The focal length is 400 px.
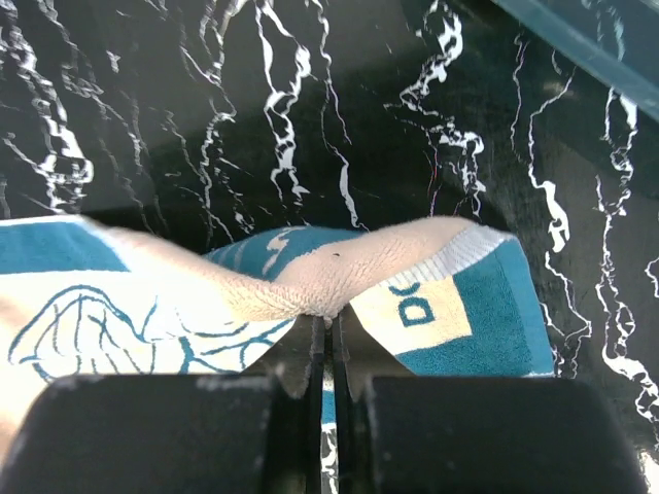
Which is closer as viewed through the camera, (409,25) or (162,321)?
(409,25)

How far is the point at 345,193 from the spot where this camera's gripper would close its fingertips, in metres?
0.177

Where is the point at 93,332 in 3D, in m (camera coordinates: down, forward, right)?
(0.076, 0.374, -0.225)

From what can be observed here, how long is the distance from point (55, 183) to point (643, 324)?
0.498m

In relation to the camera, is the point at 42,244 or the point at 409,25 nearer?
the point at 409,25

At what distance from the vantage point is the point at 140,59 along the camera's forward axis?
1.053 feet

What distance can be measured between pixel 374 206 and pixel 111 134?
23.1 cm

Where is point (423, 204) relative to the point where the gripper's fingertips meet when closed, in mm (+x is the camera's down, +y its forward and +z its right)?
(-55, 155, 70)

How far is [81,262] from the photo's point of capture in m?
0.354

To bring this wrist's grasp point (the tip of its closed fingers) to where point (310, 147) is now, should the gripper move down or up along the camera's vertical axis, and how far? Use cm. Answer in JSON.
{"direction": "up", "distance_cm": 9.9}

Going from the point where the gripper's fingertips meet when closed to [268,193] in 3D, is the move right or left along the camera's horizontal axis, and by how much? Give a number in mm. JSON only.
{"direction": "left", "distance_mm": 51}

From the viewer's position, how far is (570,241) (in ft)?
0.950

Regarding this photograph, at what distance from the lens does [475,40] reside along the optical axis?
273mm

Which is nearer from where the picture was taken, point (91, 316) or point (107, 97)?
point (107, 97)

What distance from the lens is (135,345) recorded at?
14.62 inches

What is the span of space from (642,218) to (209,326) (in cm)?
34.5

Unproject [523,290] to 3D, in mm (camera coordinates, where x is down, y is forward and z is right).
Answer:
(29, 295, 140)

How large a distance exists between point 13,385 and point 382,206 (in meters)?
0.413

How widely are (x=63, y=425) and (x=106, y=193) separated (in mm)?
374

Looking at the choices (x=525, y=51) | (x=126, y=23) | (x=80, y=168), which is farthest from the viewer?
(x=80, y=168)

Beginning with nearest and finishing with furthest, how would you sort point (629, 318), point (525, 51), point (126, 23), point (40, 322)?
1. point (525, 51)
2. point (629, 318)
3. point (126, 23)
4. point (40, 322)

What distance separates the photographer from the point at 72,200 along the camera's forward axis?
1.186 feet

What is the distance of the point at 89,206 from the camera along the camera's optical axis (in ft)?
1.181

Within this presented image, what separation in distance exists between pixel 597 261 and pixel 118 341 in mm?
407

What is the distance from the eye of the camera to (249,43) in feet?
0.991

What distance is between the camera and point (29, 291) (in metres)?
0.370

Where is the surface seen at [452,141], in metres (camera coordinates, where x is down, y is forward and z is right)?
(-0.079, 0.290, 0.086)
